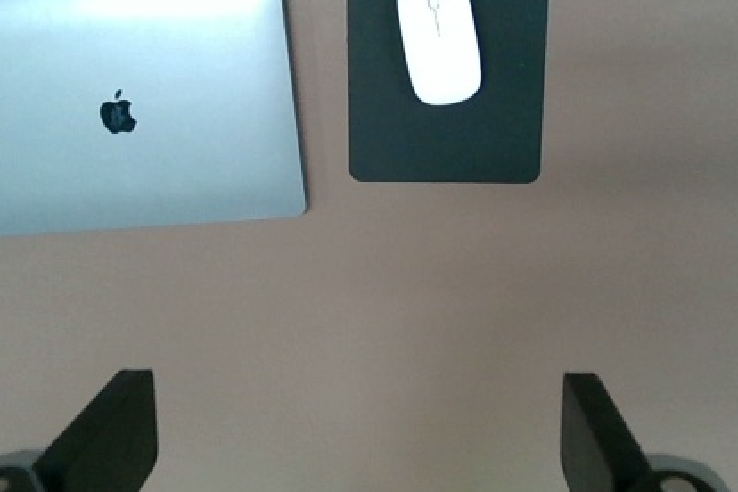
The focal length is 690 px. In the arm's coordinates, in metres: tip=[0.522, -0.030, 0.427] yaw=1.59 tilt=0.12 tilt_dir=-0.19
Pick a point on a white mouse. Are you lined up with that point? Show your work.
White mouse: at (434, 0)
Where the gripper would land: (401, 118)
Offset right in the picture ≈ 0.028 m
Offset up in the picture ≈ 0.097 m
Picture right, in the arm's axes = (cos(yaw), sin(yaw)) = (cos(1.59), sin(1.59)) = (-0.019, 1.000)
Picture up, in the arm's axes = (-sin(yaw), cos(yaw)) = (-1.000, -0.019)
Move = offset right · picture right + offset up · picture up = 0.028 · (-0.019, 1.000) + 0.097 · (-1.000, -0.019) = (-0.098, 0.026) m
Goal = tip + move = (0.522, -0.030) + (-0.098, 0.026) = (0.424, -0.004) m
Distance to move = √((-0.098)² + 0.026²) = 0.101 m
Lined up (within 0.02 m)? 0.101 ≥ 0.02, so no
